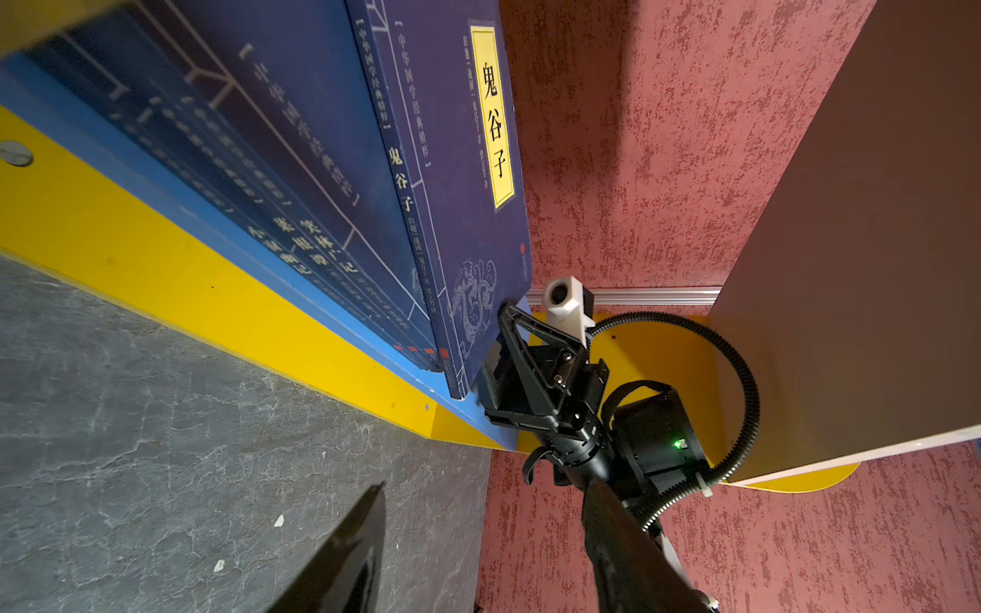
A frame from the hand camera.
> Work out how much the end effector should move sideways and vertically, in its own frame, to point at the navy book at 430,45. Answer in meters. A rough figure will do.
The gripper should go 0.02 m left and 0.11 m up.
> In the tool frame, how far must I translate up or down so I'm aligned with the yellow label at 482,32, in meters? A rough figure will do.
It's 0.12 m up.
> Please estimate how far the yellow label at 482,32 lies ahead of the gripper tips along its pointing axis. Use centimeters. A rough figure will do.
15 cm in the pointing direction.
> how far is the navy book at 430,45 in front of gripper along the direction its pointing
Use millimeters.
Around 108 mm forward.
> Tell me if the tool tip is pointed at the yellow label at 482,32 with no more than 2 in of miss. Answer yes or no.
no
